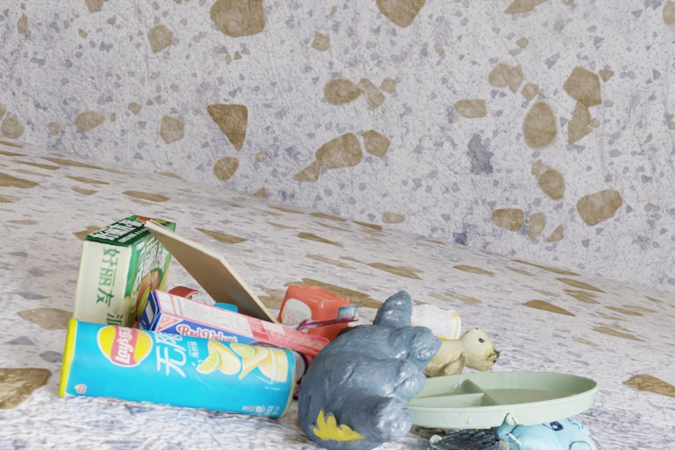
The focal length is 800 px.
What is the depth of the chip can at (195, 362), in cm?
75.2
